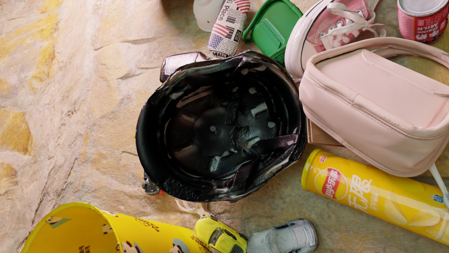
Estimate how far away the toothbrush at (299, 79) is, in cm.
57.5
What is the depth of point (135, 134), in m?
0.782
